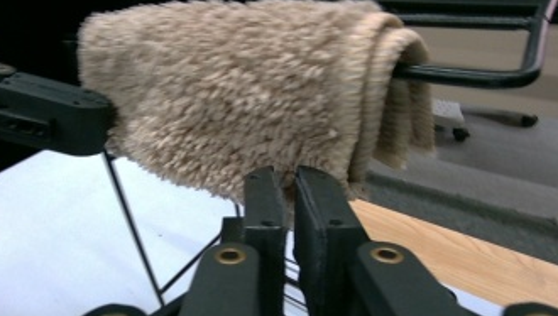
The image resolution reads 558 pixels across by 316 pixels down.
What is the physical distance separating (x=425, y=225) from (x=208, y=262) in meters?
0.428

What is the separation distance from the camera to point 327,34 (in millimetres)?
121

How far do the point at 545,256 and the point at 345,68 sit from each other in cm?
132.1

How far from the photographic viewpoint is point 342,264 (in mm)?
77

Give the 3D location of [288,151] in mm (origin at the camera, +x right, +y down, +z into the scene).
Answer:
(3, -2, 120)

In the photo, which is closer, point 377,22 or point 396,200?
point 377,22

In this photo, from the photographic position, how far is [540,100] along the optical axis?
118.8cm

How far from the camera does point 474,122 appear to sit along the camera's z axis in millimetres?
1823

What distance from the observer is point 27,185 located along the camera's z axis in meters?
0.529

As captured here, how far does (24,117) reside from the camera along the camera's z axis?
0.132 meters

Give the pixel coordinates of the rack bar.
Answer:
(469, 75)

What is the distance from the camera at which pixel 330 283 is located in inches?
3.05

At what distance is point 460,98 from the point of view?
131.5 centimetres

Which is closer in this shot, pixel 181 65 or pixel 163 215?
pixel 181 65

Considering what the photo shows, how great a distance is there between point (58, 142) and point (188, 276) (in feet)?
0.874

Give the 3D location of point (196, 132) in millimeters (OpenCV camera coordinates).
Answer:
(-31, -9, 136)

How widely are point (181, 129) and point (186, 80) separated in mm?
18

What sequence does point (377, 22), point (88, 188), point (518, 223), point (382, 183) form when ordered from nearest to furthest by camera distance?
point (377, 22), point (88, 188), point (518, 223), point (382, 183)
